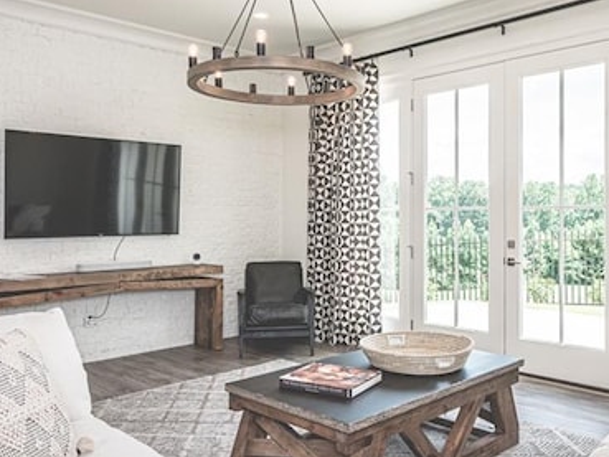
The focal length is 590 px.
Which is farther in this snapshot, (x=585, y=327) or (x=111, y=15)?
(x=111, y=15)

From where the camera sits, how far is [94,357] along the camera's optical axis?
5146 mm

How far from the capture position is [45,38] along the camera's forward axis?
4.84 m

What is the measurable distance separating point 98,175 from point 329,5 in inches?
90.4

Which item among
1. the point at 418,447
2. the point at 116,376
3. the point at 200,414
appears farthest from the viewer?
the point at 116,376

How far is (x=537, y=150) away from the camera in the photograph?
13.7 feet

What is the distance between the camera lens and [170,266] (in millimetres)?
5226

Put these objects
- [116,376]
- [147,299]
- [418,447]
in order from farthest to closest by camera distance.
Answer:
[147,299], [116,376], [418,447]

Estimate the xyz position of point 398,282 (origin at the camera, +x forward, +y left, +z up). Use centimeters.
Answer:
(524, -84, -48)

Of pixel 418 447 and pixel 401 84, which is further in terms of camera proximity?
pixel 401 84

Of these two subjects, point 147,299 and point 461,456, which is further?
point 147,299

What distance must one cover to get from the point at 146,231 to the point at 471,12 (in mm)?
3248

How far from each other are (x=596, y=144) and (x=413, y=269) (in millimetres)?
1855

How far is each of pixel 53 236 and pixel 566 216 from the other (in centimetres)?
382

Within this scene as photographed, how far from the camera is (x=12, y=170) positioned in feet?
14.9

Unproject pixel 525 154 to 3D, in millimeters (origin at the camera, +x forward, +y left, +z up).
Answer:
(4247, -1637, 549)

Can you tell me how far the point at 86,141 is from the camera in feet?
16.0

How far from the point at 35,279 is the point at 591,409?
3787mm

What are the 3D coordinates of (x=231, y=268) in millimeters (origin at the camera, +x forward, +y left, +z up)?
(6014, 704, -386)

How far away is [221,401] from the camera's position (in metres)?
3.82

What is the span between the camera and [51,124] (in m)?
4.91

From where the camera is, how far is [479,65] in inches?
177

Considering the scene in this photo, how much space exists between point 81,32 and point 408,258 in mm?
3311
